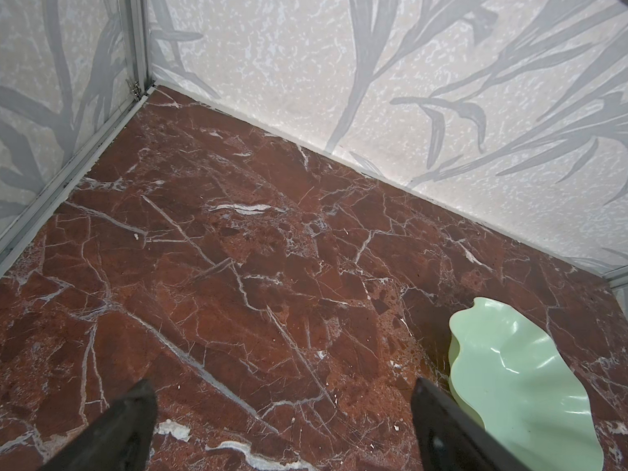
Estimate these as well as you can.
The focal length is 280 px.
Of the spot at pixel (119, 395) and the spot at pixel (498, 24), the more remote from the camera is the spot at pixel (498, 24).
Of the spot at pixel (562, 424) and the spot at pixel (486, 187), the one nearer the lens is the spot at pixel (562, 424).
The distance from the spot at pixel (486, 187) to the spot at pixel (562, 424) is 41 centimetres.
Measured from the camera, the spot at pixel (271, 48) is 47 centimetres away.
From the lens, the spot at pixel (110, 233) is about 32 centimetres away.
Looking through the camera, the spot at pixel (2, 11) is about 24 centimetres away.
